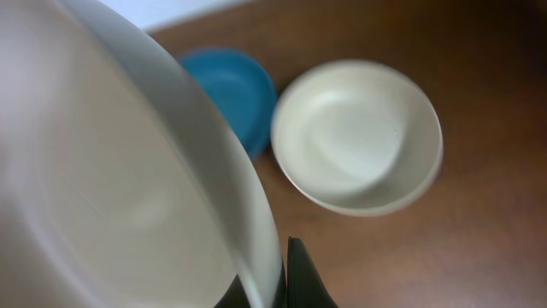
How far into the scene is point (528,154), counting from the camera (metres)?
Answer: 0.355
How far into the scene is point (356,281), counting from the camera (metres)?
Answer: 0.330
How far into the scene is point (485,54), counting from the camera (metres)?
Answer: 0.416
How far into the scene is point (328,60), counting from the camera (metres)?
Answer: 0.451
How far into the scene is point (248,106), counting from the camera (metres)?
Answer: 0.436
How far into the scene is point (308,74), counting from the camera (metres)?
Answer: 0.404
